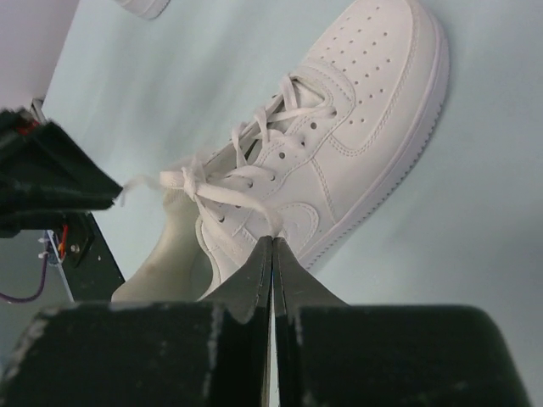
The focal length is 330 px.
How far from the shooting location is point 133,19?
0.471 meters

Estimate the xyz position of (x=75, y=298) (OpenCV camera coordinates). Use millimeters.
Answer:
(-310, 143, 509)

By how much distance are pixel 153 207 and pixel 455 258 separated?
332mm

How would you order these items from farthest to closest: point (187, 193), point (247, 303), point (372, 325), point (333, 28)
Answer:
point (333, 28)
point (187, 193)
point (247, 303)
point (372, 325)

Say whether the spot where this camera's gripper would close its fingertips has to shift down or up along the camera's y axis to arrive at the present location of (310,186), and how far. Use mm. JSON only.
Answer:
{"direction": "up", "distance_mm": 28}

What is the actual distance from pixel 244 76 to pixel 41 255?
20.22 inches

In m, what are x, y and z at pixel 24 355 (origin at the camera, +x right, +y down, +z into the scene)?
(-0.024, 0.015, 0.032)

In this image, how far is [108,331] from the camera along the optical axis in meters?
0.033

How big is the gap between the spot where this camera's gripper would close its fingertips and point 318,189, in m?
0.068

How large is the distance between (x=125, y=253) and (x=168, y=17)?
12.27 inches

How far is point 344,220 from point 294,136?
0.070 m

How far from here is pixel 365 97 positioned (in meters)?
0.192

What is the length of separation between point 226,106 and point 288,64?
0.263 ft

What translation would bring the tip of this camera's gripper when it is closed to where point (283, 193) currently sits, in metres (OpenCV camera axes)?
(0.006, -0.024, 0.051)

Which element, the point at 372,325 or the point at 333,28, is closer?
the point at 372,325

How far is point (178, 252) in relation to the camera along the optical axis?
0.808 feet

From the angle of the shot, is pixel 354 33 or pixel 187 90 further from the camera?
pixel 187 90

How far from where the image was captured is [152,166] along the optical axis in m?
0.417

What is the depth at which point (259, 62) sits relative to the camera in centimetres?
32.1

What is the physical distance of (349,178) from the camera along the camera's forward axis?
207mm

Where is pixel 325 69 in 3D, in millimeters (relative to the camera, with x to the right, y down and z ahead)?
(30, -81, 198)

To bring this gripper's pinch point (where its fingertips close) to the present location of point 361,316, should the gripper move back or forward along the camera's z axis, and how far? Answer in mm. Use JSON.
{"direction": "back", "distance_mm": 116}

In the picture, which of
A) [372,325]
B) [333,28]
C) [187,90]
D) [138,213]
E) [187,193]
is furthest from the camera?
[138,213]

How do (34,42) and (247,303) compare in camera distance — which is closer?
(247,303)

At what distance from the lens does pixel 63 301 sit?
53.8 cm

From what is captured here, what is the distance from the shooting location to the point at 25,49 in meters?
0.620

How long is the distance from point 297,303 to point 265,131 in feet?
0.460
